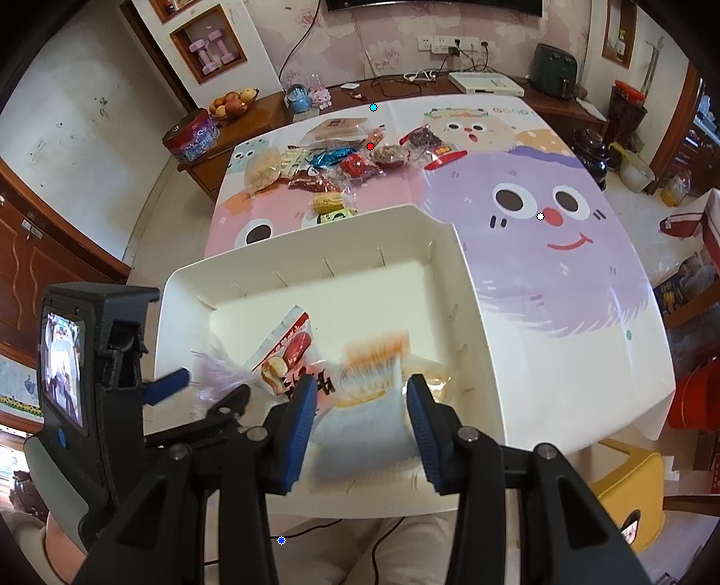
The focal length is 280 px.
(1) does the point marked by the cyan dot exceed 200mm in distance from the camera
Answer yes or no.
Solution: yes
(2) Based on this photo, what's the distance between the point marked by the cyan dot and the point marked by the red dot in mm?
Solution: roughly 166mm
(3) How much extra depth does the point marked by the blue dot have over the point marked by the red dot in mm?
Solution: roughly 240mm
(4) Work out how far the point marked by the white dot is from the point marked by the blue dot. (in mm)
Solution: roughly 1043mm
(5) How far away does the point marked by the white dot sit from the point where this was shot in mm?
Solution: roughly 292mm
